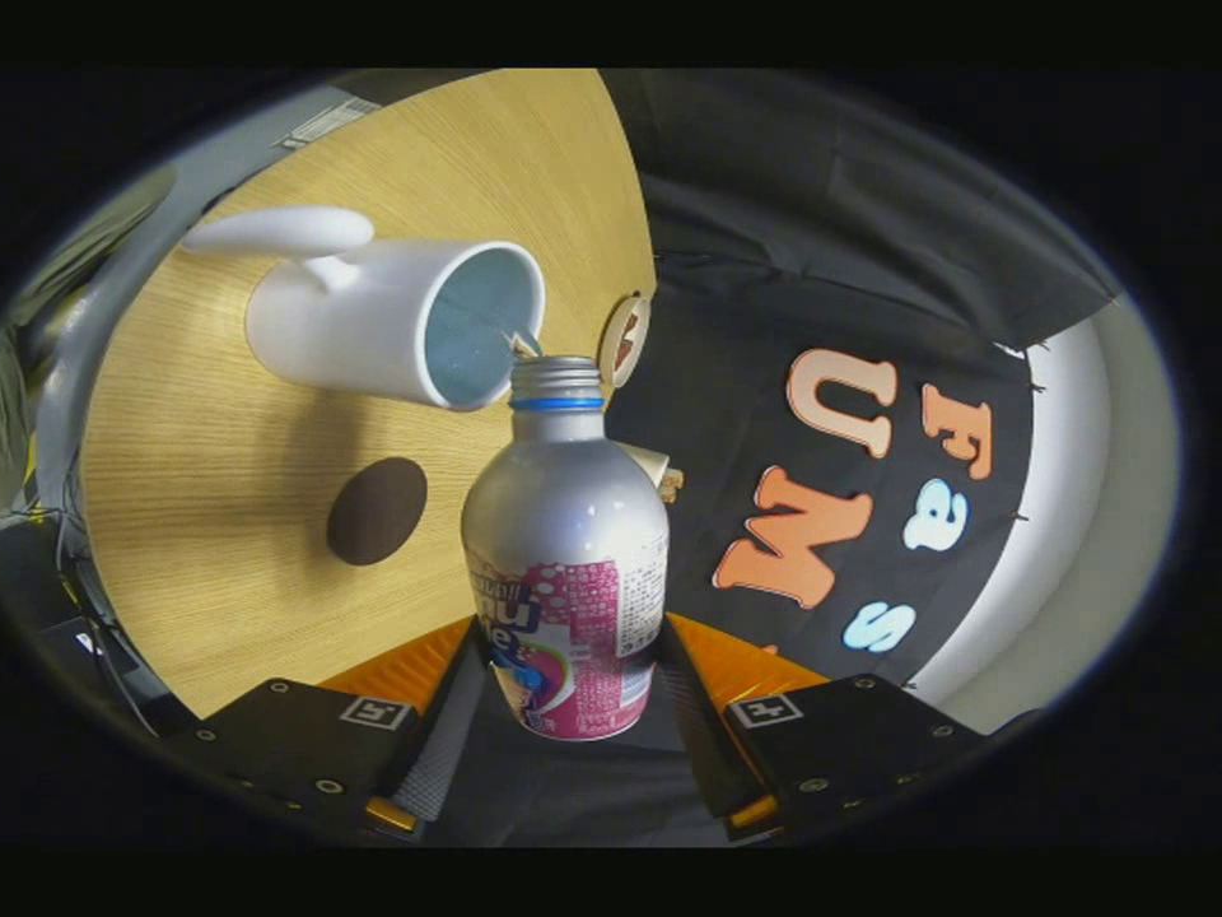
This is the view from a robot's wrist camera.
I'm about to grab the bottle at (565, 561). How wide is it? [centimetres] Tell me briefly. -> Width-wise, the bottle at (565, 561) comes in at 6.2 centimetres.
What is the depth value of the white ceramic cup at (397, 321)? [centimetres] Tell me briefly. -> The white ceramic cup at (397, 321) has a depth from the camera of 11.5 centimetres.
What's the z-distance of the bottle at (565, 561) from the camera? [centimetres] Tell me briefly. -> The bottle at (565, 561) lies at roughly 10.7 centimetres from the camera.
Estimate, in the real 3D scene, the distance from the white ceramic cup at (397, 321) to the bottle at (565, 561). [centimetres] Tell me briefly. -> From the white ceramic cup at (397, 321) to the bottle at (565, 561) it is 9.8 centimetres.
